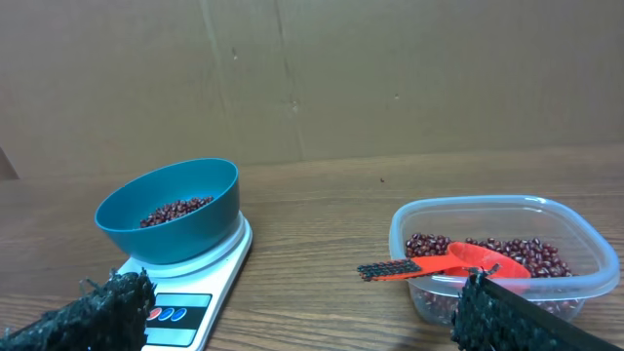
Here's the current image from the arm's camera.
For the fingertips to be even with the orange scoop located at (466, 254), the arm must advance 15 centimetres.
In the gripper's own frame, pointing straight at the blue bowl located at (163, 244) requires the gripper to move down.
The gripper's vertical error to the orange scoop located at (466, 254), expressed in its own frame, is 11 centimetres down.
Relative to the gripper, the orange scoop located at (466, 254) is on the right.
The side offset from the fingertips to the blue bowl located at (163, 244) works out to 15 centimetres left.
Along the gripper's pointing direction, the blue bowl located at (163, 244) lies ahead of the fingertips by 19 centimetres.
